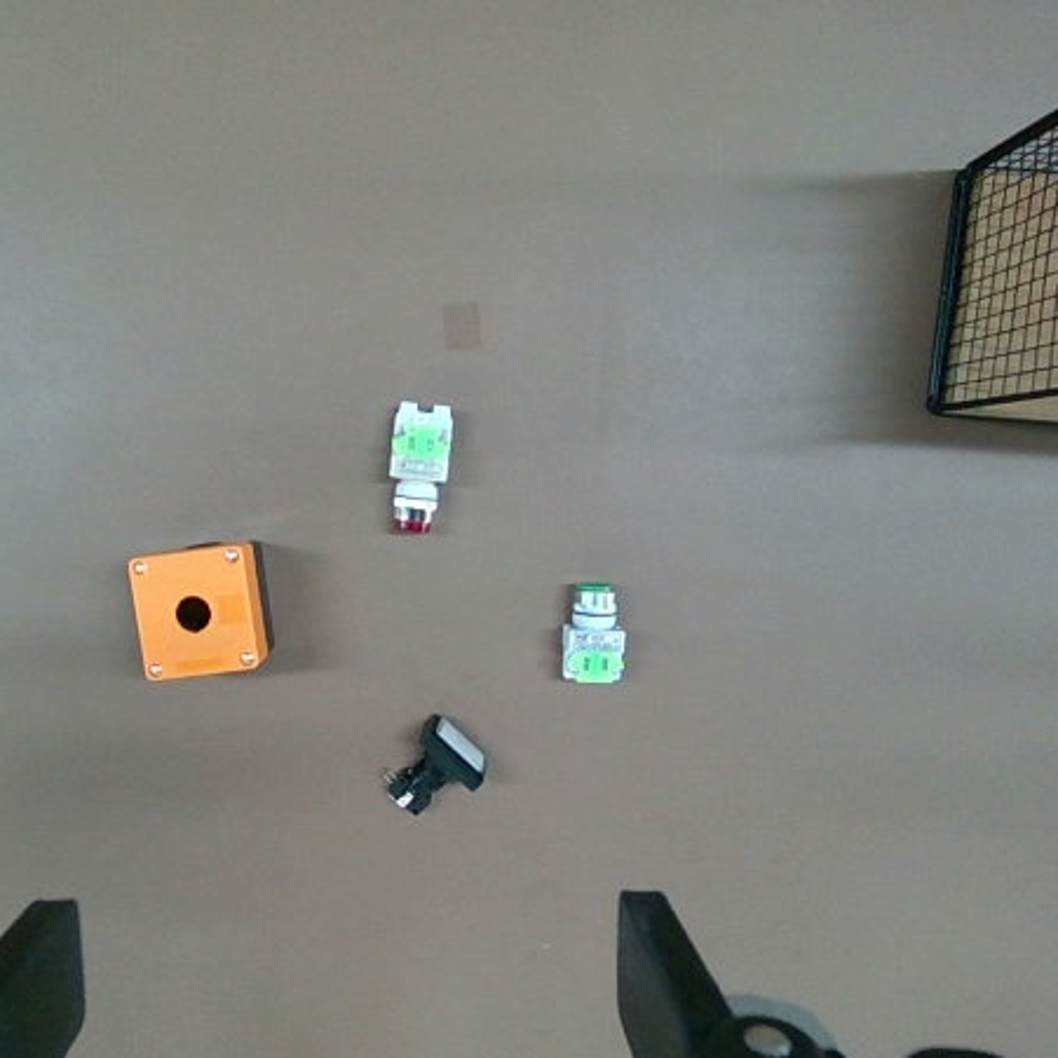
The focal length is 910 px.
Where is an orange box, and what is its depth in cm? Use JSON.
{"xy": [200, 597], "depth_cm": 55.2}
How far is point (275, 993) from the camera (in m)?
0.645
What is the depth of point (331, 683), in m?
0.622
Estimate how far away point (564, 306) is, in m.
0.595
